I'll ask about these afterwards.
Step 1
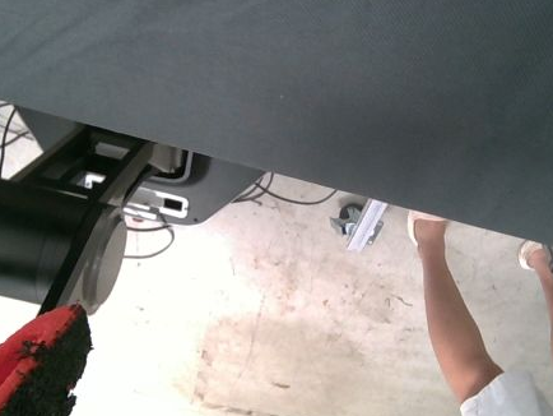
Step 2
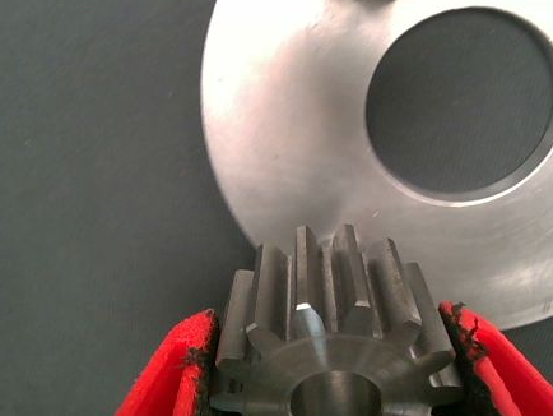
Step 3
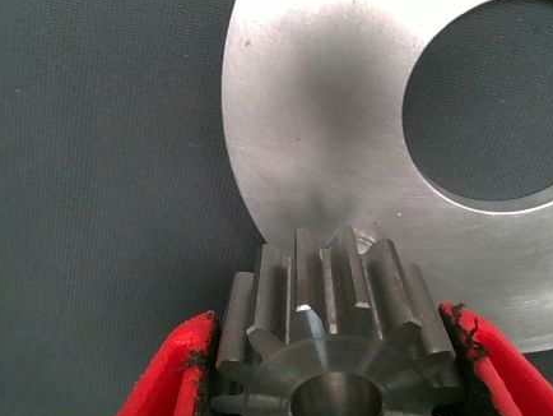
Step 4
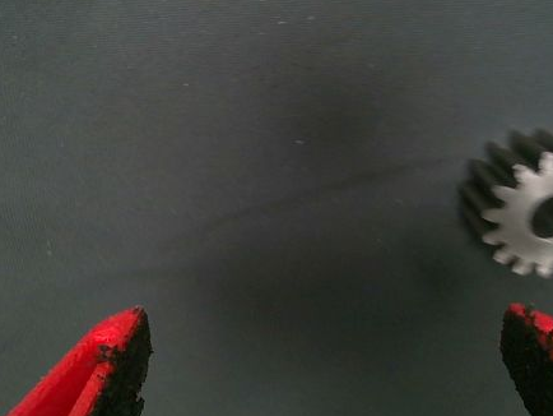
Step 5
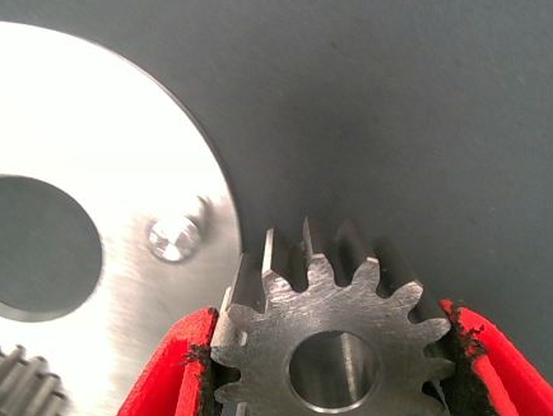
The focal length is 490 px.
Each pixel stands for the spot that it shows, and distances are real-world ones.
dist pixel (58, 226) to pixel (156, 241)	0.03 meters
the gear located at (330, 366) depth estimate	0.09 meters
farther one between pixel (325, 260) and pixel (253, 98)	pixel (253, 98)
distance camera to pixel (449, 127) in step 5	0.15 meters
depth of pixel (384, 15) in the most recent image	0.14 meters
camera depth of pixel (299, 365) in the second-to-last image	0.20 meters
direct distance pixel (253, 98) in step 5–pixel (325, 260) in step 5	0.08 meters
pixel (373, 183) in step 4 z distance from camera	0.17 meters
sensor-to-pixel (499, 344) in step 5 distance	0.08 meters
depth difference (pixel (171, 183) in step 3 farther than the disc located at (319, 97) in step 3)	0.02 meters
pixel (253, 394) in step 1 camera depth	2.40 meters
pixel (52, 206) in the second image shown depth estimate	0.16 meters
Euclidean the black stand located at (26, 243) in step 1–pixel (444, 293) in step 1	0.96 meters
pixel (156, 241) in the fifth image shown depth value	0.15 meters
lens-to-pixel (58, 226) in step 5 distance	0.16 meters
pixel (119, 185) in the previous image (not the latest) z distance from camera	0.17 meters
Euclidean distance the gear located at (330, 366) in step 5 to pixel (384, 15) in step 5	0.10 meters
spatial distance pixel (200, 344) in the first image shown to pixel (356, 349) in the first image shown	0.67 meters
